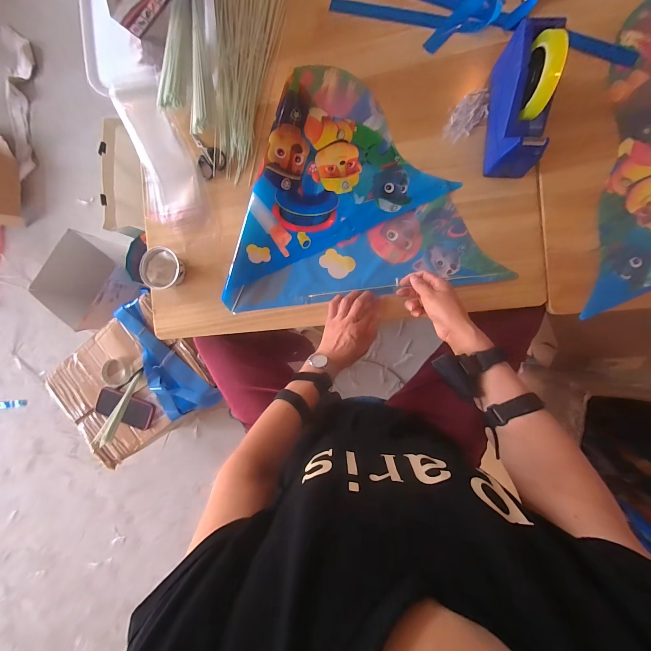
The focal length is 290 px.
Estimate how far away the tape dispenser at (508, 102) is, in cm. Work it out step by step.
Endpoints: (533, 18), (510, 178)
Physical span ≈ 26.9 cm
Span in pixels = sqrt((533 - 510)^2 + (178 - 18)^2) = 162 px
Distance from the camera = focal length * physical span / span in pixels = 290 * 26.9 / 162 = 48.2 cm
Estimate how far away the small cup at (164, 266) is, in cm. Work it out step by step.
Endpoints: (139, 268), (184, 268)
Physical span ≈ 9.3 cm
Span in pixels = 184 - 139 = 45 px
Distance from the camera = focal length * physical span / span in pixels = 290 * 9.3 / 45 = 59.9 cm
